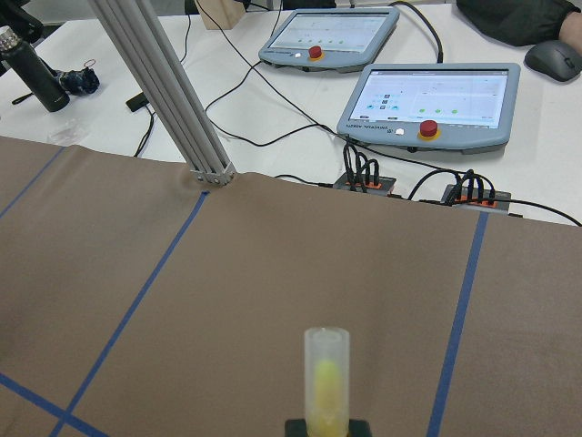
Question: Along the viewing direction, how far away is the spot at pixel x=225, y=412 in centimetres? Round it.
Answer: 45 cm

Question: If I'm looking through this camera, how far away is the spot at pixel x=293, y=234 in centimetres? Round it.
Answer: 58 cm

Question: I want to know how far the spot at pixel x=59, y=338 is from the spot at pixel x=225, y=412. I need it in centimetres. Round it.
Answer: 28 cm

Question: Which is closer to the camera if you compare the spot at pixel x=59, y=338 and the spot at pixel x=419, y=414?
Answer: The spot at pixel x=419, y=414

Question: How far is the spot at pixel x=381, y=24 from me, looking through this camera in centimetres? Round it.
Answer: 98 cm

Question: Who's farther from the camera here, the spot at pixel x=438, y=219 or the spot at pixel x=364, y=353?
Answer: The spot at pixel x=438, y=219

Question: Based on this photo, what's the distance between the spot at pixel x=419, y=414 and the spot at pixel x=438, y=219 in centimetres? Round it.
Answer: 23 cm

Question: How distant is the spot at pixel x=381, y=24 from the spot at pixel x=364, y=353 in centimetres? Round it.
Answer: 80 cm

